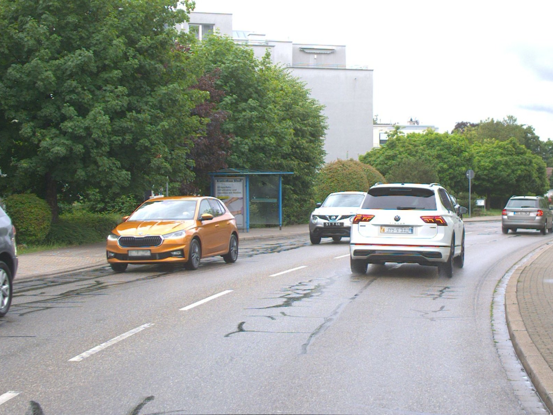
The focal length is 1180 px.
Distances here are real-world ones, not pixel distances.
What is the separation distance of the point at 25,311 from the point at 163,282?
5708mm

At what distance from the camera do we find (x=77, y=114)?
3092 centimetres

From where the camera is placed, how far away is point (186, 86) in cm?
3263

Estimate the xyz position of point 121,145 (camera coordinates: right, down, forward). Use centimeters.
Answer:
(-426, -170, 3254)

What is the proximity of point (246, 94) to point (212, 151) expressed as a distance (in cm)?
516

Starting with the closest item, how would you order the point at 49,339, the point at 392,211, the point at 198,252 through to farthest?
the point at 49,339 < the point at 392,211 < the point at 198,252

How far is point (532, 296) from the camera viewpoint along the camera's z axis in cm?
1724

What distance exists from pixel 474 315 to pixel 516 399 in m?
6.30

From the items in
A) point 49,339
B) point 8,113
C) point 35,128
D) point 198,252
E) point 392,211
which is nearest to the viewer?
point 49,339

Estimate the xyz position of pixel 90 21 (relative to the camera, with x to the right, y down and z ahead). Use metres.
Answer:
(-5.10, -5.07, 32.43)

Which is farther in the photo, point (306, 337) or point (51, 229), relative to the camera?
point (51, 229)

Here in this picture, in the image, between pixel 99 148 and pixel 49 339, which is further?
pixel 99 148

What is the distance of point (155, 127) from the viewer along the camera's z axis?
3252 cm

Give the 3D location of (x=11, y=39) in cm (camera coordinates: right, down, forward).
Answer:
(-708, -447, 3158)

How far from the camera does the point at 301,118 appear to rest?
54.1 m

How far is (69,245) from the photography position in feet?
105

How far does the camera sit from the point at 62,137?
3124cm

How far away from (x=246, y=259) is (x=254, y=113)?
22431 mm

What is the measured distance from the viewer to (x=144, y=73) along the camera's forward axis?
35065mm

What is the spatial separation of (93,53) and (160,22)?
2.99m

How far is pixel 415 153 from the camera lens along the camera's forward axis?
75939 millimetres

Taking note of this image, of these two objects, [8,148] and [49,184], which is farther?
[49,184]

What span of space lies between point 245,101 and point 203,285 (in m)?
30.4
